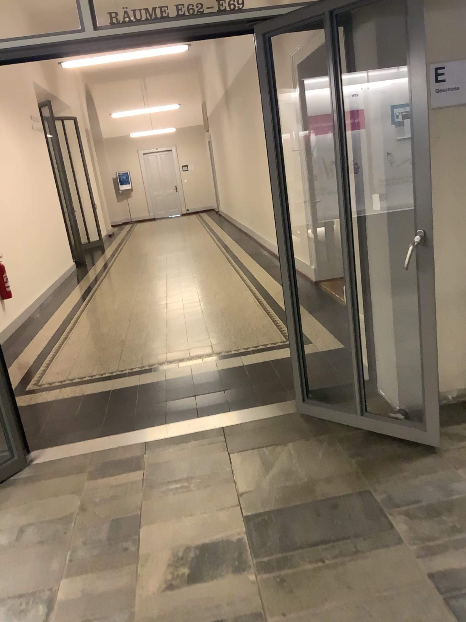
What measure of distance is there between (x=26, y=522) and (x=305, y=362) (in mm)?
2050

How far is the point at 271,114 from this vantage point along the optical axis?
266 cm

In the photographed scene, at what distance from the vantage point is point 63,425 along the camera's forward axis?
3.35 m

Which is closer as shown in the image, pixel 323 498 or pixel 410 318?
pixel 323 498

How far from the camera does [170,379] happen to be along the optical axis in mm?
3848

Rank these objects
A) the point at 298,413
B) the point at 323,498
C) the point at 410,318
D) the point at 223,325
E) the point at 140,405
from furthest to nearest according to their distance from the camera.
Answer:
the point at 223,325 → the point at 140,405 → the point at 298,413 → the point at 410,318 → the point at 323,498

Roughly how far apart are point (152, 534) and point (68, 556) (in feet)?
1.18

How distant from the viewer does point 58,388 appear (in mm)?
3912

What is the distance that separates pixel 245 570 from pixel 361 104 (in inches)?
90.5

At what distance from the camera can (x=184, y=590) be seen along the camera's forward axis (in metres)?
1.90

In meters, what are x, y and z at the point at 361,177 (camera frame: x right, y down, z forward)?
(0.68, -0.66, 2.70)

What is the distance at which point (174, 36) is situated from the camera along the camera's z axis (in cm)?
256

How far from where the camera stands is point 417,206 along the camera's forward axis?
225cm

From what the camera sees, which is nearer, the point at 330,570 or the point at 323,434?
the point at 330,570

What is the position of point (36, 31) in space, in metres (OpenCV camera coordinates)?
(-0.96, -1.34, 2.56)

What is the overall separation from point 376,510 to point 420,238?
1.18m

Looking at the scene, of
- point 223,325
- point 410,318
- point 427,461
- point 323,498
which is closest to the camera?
point 323,498

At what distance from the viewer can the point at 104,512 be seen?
2412mm

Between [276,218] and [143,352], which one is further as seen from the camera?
[143,352]

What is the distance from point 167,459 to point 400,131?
207 centimetres

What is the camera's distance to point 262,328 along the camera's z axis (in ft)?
15.3

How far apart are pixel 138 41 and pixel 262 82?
2.12 feet

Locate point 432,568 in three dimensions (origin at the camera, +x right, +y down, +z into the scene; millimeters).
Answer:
(712, 939, 1841)
